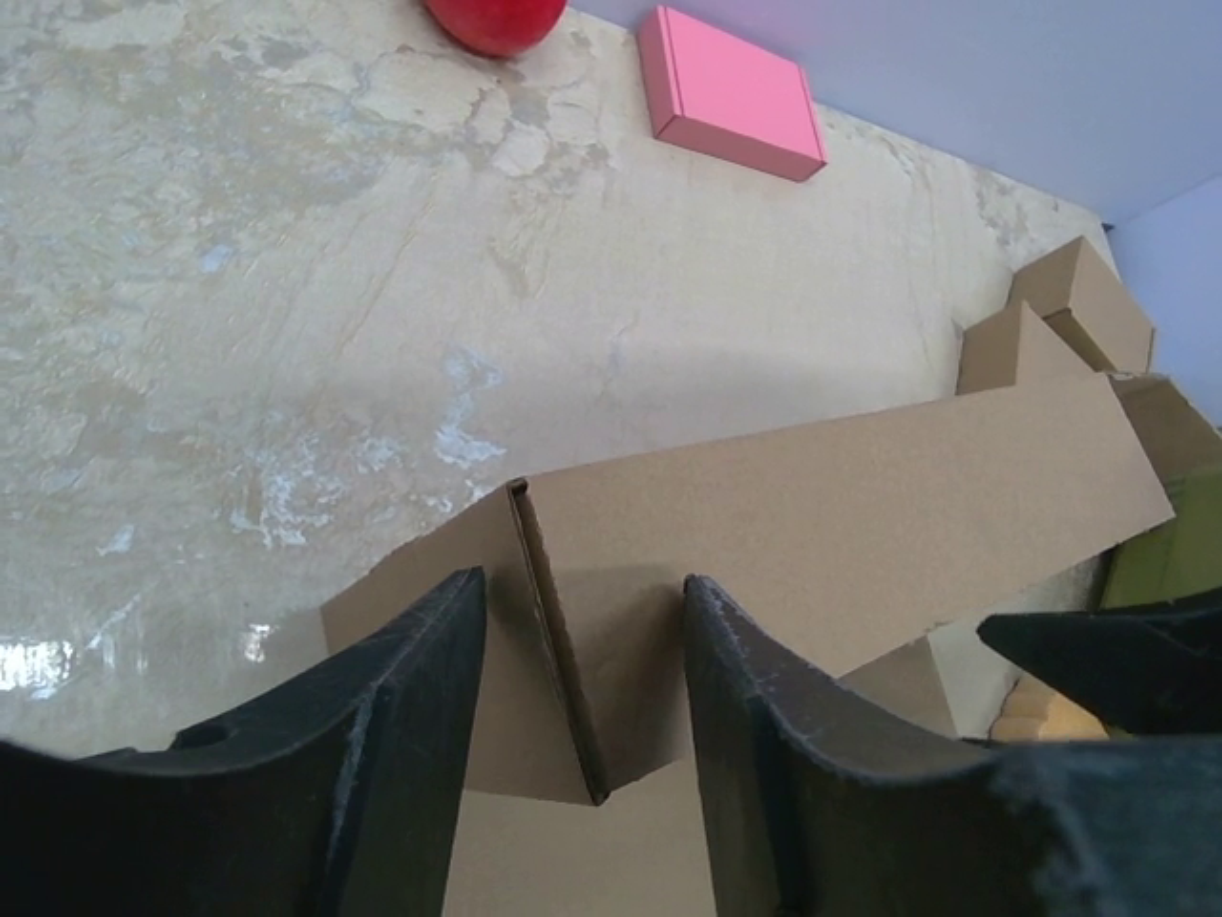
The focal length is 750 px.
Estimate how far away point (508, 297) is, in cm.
36.8
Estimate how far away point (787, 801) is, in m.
0.061
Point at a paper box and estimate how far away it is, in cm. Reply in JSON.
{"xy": [728, 100], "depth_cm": 46.5}
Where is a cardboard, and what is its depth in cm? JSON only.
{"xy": [1072, 287], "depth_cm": 57.4}
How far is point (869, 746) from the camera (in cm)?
6.8
